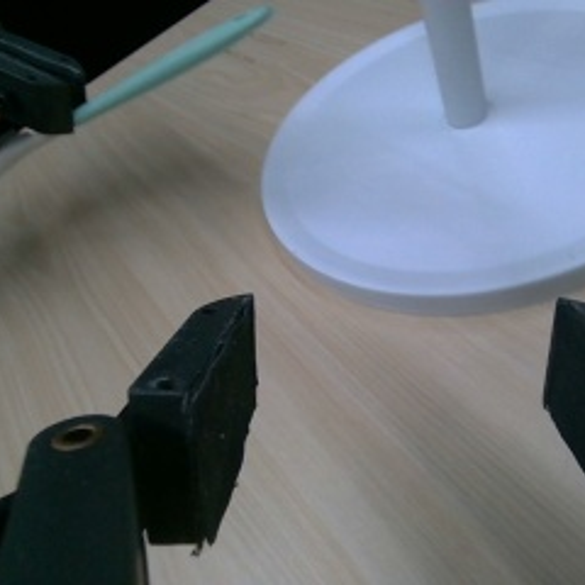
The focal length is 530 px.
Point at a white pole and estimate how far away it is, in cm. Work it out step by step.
Location: (449, 25)
Endpoints: (435, 65), (478, 57)
Apparent size = sqrt((478 - 435)^2 + (65 - 57)^2) = 44 px
Physical size: about 1.8 cm
Depth = focal length * physical size / apparent size = 530 * 1.8 / 44 = 21.7 cm
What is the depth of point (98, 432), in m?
0.065
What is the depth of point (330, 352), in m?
0.203
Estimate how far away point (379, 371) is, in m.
0.191
